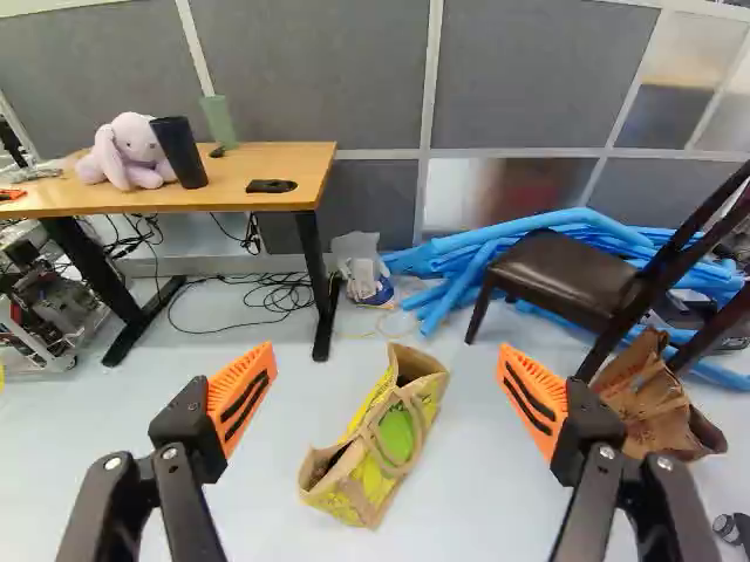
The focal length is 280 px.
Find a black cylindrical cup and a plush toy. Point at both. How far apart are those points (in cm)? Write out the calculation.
Black cylindrical cup: pixel (172, 131), depth ≈ 66.1 cm
Plush toy: pixel (125, 157), depth ≈ 71.7 cm
Difference in the image plane ≈ 17.4 cm
Depth difference = 71.7 − 66.1 = 5.6 cm
Total distance = √(difference in the image plane² + depth difference²) = √(17.4² + 5.6²) = 18.3 cm
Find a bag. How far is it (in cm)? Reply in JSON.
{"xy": [349, 479], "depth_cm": 67.6}
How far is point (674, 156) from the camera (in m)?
1.301
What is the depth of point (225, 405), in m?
0.125
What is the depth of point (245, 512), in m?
0.802
